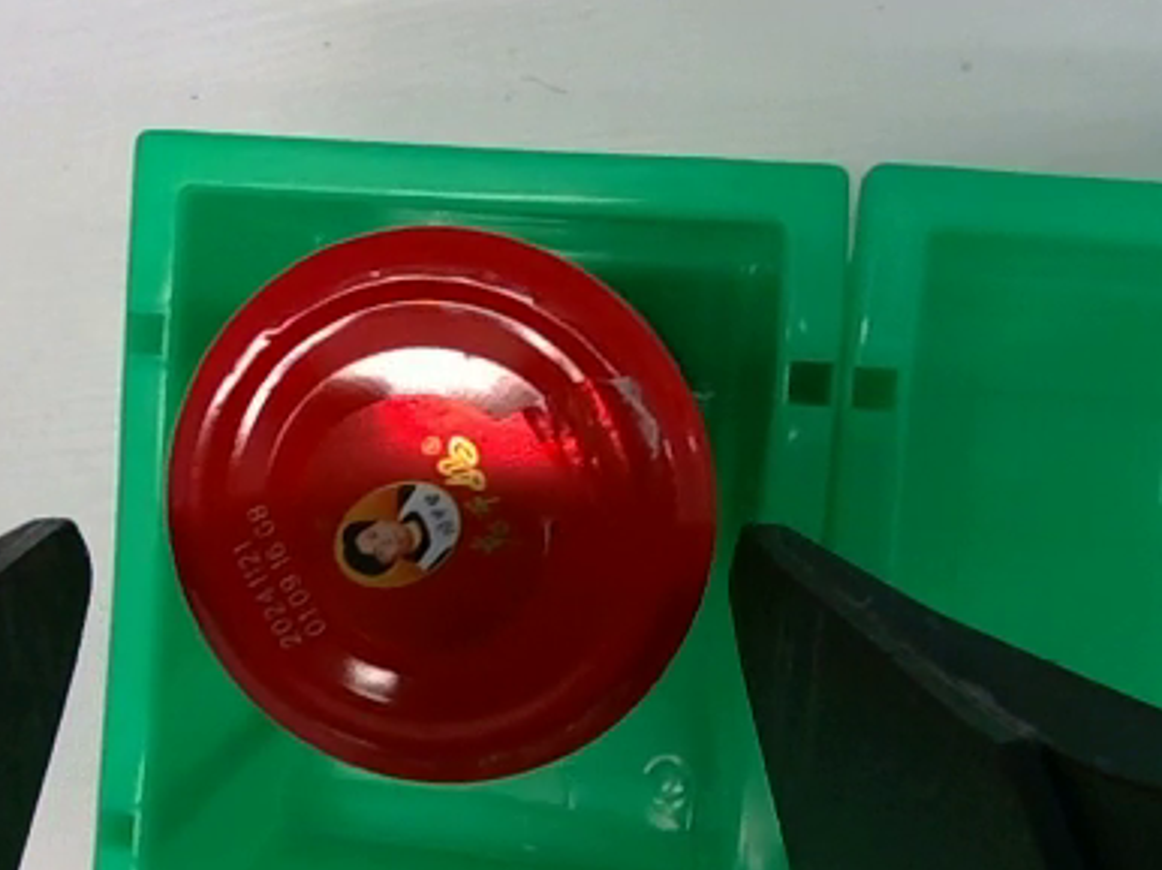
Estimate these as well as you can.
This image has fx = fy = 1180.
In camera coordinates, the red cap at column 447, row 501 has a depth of 5 in.
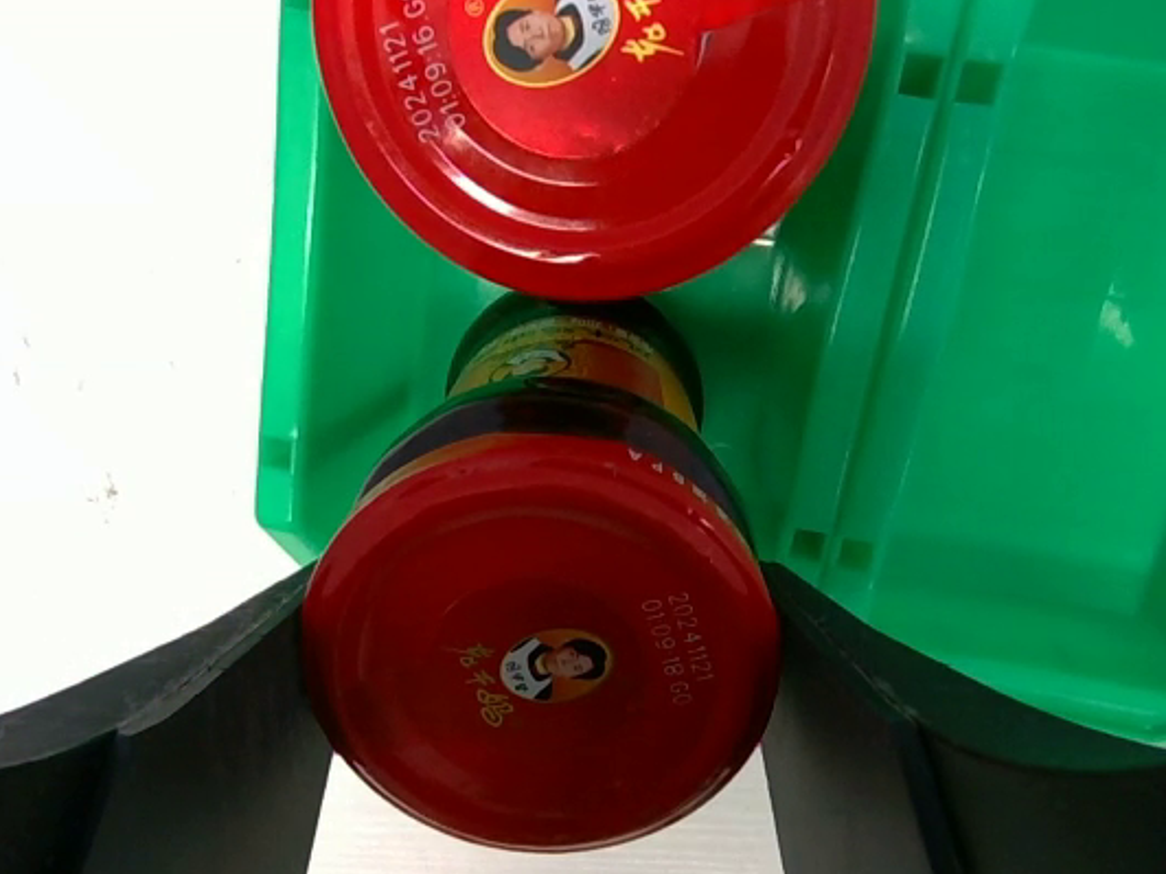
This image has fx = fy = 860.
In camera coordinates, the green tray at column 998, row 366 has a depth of 9 in.
